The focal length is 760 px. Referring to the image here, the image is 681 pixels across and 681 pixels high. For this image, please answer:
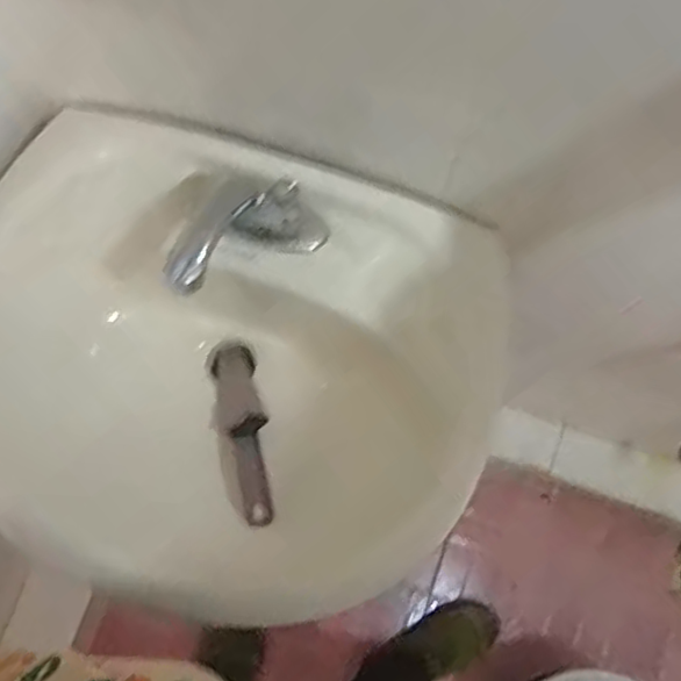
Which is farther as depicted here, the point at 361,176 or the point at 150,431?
the point at 150,431

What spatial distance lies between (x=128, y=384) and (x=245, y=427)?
12.6 centimetres

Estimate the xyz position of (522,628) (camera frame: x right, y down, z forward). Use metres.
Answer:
(0.312, 0.493, 1.299)

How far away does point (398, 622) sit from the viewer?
1.318 metres

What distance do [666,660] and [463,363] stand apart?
3.159 feet

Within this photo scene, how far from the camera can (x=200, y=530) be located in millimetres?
654

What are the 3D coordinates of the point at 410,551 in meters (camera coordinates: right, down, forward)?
(0.057, 0.171, 0.613)

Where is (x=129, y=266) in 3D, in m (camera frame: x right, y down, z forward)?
(-0.192, -0.067, 0.684)

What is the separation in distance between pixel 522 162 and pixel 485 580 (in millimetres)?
938

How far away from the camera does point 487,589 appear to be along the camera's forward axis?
4.273 ft

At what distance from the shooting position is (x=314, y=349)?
28.76 inches

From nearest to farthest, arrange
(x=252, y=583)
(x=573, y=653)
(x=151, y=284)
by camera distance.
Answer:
(x=252, y=583) → (x=151, y=284) → (x=573, y=653)

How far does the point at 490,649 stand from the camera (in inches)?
50.91

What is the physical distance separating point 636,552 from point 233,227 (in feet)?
3.302

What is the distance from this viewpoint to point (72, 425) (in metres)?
0.696

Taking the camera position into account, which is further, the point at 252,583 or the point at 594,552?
the point at 594,552

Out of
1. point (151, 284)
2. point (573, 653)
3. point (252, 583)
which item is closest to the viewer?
point (252, 583)

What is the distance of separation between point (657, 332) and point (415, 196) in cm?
29.4

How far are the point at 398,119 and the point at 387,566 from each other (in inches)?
14.06

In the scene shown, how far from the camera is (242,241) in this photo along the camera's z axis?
643 millimetres

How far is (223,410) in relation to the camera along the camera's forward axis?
2.391ft

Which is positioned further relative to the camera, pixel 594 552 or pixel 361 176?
pixel 594 552

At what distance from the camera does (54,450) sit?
68.4 cm
